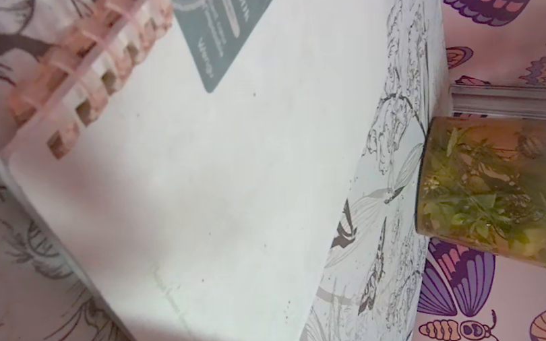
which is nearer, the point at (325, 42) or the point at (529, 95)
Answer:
the point at (325, 42)
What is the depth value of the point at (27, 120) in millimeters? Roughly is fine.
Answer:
82 millimetres
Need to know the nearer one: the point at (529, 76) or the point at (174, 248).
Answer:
the point at (174, 248)
